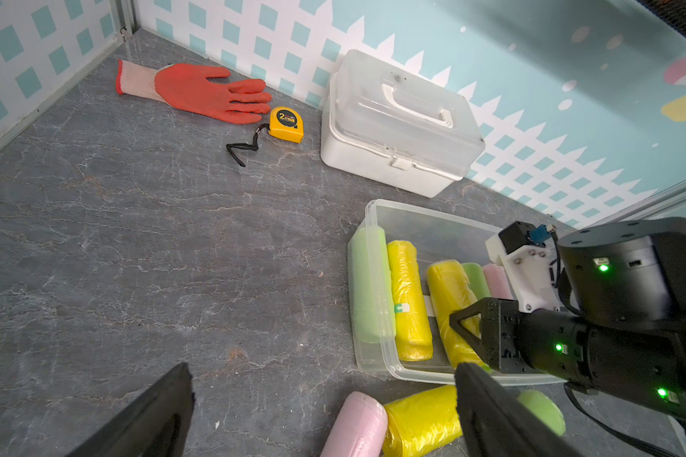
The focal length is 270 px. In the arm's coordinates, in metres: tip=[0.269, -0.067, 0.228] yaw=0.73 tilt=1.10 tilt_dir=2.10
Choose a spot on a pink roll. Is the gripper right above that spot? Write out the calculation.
Pink roll: at (350, 453)
Where the gripper would land: (242, 407)
Gap right in the picture: about 0.097 m
Gap up in the picture: about -0.034 m
Picture right, in the arm's axes = (cos(yaw), sin(yaw)) = (cos(0.73), sin(0.73)) = (0.745, 0.667)
Picture up, in the arm's axes = (-sin(yaw), cos(yaw)) = (-0.667, 0.745)
Move = gap right * picture right + gap up * picture up = 0.097 * (0.745, 0.667) + (-0.034) * (-0.667, 0.745) = (0.095, 0.039) m
Goal = tip + move = (0.269, -0.067) + (0.095, 0.039) = (0.364, -0.028) m
Length of the move = sqrt(0.095^2 + 0.039^2) = 0.103 m
Lined up (within 0.02 m)? 0.103 >= 0.02, so no
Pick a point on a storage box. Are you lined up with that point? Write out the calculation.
Storage box: at (400, 129)
Where the gripper would land: (242, 407)
Gap right in the picture: about 0.170 m
Gap up in the picture: about 0.337 m
Picture right, in the arm's axes = (cos(yaw), sin(yaw)) = (cos(0.73), sin(0.73)) = (0.745, 0.667)
Picture up, in the arm's axes = (-sin(yaw), cos(yaw)) = (-0.667, 0.745)
Move = gap right * picture right + gap up * picture up = 0.170 * (0.745, 0.667) + 0.337 * (-0.667, 0.745) = (-0.098, 0.364) m
Goal = tip + move = (0.269, -0.067) + (-0.098, 0.364) = (0.171, 0.297) m
Length of the move = sqrt((-0.098)^2 + 0.364^2) = 0.377 m
Lined up (within 0.02 m)? 0.377 >= 0.02, so no
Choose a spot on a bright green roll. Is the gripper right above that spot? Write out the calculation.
Bright green roll: at (363, 303)
Where the gripper would land: (242, 407)
Gap right in the picture: about 0.118 m
Gap up in the picture: about 0.097 m
Picture right, in the arm's axes = (cos(yaw), sin(yaw)) = (cos(0.73), sin(0.73)) = (0.745, 0.667)
Picture up, in the arm's axes = (-sin(yaw), cos(yaw)) = (-0.667, 0.745)
Move = gap right * picture right + gap up * picture up = 0.118 * (0.745, 0.667) + 0.097 * (-0.667, 0.745) = (0.023, 0.151) m
Goal = tip + move = (0.269, -0.067) + (0.023, 0.151) = (0.292, 0.084) m
Length of the move = sqrt(0.023^2 + 0.151^2) = 0.153 m
Lined up (within 0.02 m)? 0.153 >= 0.02, so no
